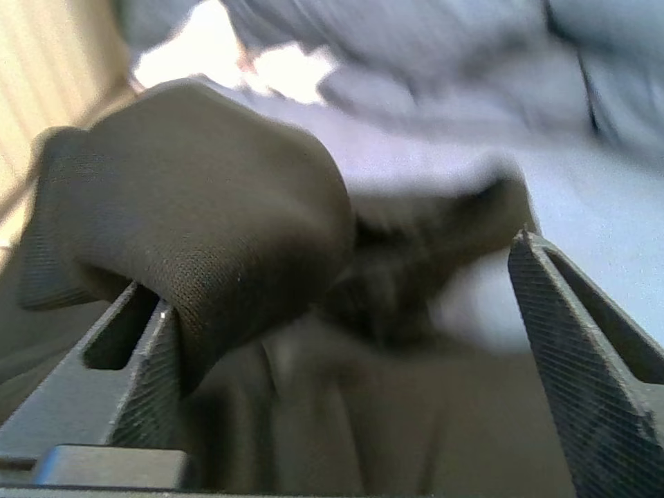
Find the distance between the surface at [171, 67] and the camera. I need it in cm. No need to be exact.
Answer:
approx. 90 cm
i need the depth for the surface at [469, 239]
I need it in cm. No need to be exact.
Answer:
approx. 38 cm
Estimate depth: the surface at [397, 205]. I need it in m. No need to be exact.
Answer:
approx. 0.43 m
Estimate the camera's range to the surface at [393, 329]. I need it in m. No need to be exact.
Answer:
approx. 0.40 m
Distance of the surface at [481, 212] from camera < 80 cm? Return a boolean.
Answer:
true
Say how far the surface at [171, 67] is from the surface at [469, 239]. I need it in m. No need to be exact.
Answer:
approx. 0.76 m
